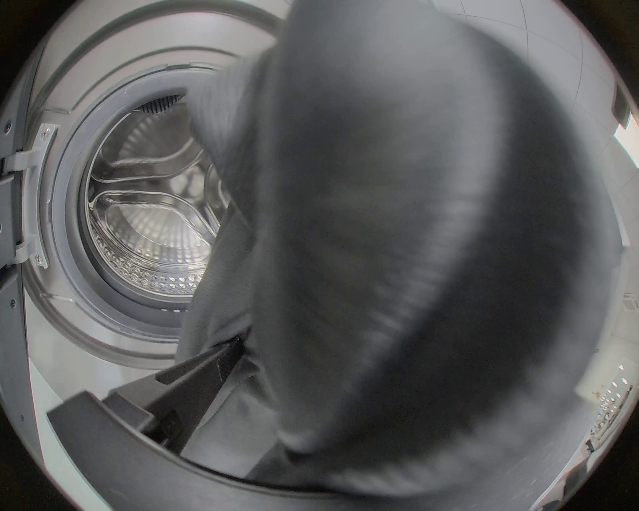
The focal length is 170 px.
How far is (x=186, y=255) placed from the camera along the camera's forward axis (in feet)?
1.279

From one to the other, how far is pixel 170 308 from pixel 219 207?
29.0cm

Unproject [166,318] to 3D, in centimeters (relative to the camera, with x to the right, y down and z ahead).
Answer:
(-21.8, 9.1, 18.9)

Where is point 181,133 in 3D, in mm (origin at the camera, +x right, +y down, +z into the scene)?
(-295, -262, 259)

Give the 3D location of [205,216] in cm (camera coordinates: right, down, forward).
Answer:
(-29.3, -10.1, 39.3)

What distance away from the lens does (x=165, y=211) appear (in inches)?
12.48

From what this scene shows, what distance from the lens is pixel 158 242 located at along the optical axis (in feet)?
1.074

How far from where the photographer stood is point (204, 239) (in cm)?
41.7

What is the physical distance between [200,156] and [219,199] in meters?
0.119

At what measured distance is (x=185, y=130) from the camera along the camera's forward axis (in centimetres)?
26.2

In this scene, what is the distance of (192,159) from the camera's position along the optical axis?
0.992ft

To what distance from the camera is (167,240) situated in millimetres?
343

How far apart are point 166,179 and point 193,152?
0.084 metres

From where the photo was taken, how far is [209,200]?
1.245 ft

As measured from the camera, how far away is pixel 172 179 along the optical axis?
0.295m
